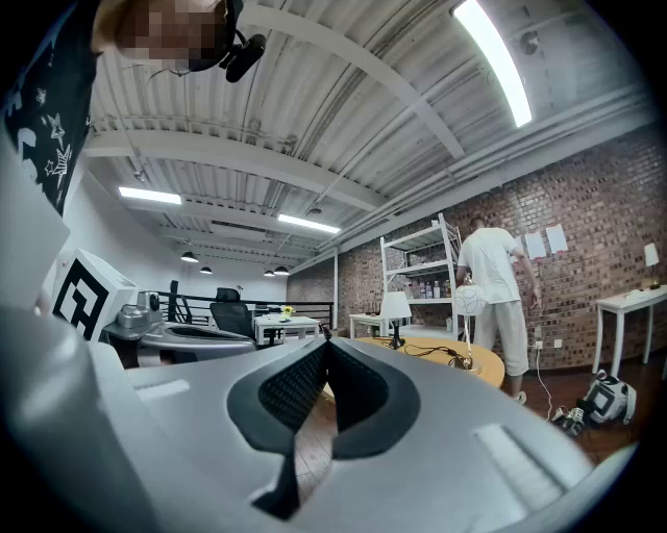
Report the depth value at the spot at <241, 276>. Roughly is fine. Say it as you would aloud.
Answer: four hundred fifty-seven centimetres
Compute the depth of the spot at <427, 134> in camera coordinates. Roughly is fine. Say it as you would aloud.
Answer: one hundred thirty-seven centimetres
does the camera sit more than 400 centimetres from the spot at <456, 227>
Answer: no
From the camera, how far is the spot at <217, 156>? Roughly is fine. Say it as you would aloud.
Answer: one hundred thirty-one centimetres
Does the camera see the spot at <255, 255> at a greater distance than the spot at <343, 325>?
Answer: yes
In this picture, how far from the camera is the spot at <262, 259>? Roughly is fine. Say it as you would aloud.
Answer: four hundred eighty-two centimetres
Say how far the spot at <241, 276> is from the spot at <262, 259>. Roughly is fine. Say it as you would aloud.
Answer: eighty-six centimetres
